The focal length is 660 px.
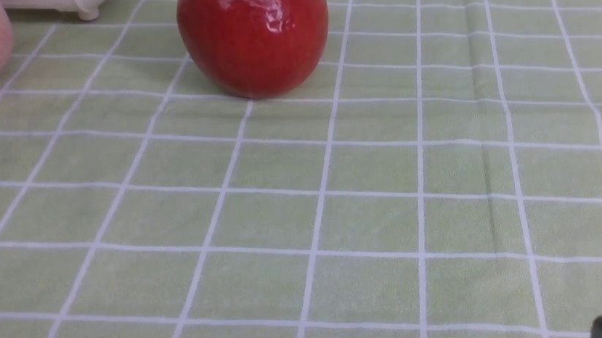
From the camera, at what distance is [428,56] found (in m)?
0.405

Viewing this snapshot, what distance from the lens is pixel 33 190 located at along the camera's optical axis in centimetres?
33.5

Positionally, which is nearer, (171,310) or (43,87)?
(171,310)

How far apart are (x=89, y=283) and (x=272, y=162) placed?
10.3 centimetres

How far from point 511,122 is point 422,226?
3.73 inches

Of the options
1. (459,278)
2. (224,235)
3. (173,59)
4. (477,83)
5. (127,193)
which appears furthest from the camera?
(173,59)

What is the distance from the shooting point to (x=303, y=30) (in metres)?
0.353

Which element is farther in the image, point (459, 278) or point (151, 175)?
point (151, 175)

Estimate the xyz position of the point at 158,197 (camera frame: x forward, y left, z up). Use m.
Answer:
(0.324, 0.067, -0.014)

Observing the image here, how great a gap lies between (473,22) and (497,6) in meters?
0.030

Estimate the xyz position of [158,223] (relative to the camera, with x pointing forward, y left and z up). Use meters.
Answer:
(0.310, 0.064, -0.025)

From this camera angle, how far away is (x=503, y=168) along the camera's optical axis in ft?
1.045

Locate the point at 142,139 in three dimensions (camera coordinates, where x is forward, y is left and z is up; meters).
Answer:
(0.361, 0.082, 0.015)

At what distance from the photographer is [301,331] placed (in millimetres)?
255

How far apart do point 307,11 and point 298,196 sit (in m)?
0.103

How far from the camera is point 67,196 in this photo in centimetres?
32.9

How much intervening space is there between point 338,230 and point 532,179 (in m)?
0.100

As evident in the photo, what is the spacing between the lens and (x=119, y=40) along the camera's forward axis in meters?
0.445

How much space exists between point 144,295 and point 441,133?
0.168 meters

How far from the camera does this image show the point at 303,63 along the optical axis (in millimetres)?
362

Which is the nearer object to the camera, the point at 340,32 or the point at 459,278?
the point at 459,278

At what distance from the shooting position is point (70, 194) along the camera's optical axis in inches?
13.03

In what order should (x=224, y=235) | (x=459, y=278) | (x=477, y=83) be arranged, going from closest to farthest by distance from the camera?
(x=459, y=278) → (x=224, y=235) → (x=477, y=83)
